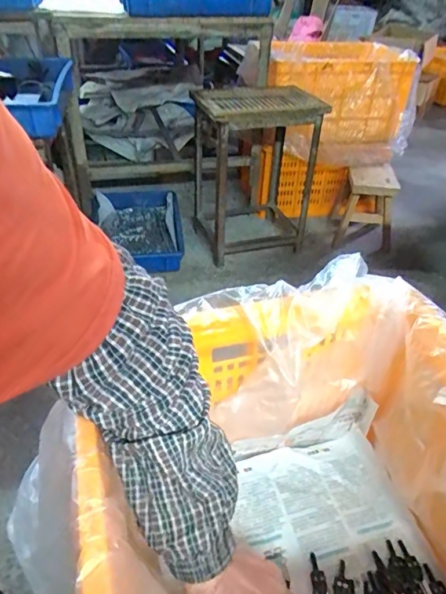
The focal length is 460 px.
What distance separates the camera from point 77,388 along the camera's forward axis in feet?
0.945

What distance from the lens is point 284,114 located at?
1210mm

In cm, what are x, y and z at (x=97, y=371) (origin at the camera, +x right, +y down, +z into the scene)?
(-7.8, 4.7, 28.5)

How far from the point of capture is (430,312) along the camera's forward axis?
45.2 cm

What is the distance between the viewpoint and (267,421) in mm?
469

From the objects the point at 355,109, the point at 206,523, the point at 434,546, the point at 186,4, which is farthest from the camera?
the point at 355,109

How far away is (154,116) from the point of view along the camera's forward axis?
6.282 feet

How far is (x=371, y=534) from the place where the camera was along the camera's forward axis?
20.07 inches

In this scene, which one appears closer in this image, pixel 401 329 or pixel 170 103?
pixel 401 329

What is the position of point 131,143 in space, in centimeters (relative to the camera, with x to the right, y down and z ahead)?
(-41.1, -68.5, 205.3)

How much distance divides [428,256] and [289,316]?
1361mm

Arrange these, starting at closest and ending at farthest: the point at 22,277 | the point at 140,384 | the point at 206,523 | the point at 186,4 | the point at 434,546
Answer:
the point at 22,277, the point at 140,384, the point at 206,523, the point at 434,546, the point at 186,4

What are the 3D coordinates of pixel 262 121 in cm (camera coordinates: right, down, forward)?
(10.3, -45.7, 119.4)

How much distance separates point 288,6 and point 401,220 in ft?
4.511

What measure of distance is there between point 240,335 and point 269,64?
1240mm

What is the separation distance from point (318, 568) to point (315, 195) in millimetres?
1395

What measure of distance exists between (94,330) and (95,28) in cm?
130.1

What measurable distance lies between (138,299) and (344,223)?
1399 millimetres

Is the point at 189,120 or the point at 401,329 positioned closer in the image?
the point at 401,329

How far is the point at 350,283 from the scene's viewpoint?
1.532 ft

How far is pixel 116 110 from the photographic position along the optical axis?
84.46 inches

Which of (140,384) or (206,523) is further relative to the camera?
(206,523)

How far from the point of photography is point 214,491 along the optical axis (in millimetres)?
363
